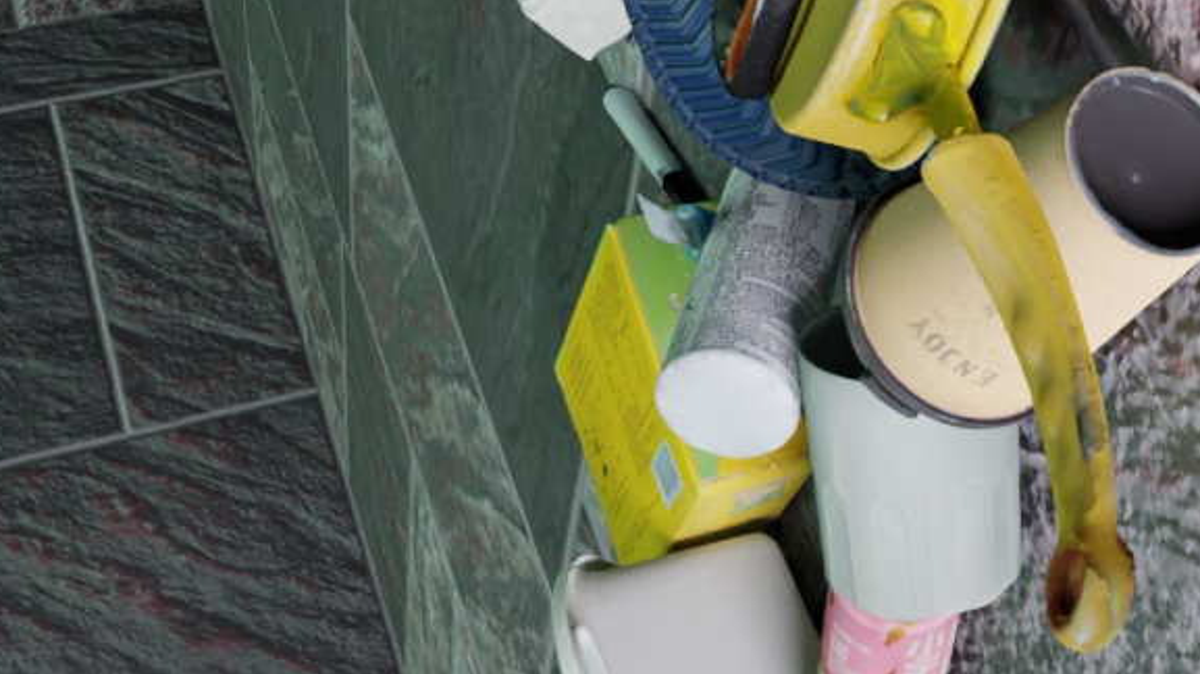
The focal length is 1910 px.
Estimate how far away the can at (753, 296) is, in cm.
79.6
